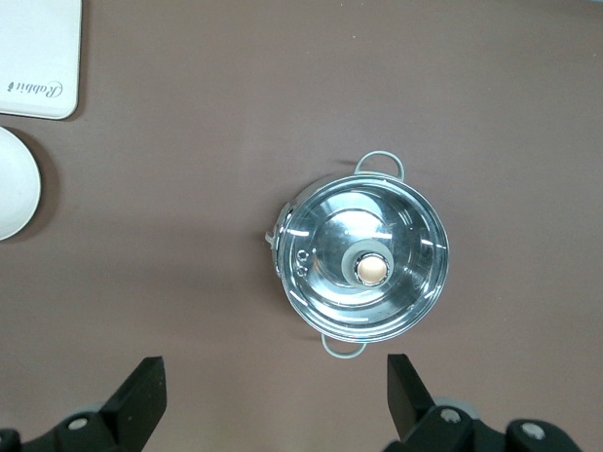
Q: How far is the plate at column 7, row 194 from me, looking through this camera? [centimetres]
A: 62.9 centimetres
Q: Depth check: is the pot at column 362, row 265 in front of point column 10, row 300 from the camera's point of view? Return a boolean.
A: true
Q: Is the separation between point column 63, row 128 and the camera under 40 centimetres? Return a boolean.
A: false
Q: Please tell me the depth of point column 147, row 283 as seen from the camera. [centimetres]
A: 65.9 centimetres
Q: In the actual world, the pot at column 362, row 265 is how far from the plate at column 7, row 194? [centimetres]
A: 60.2 centimetres
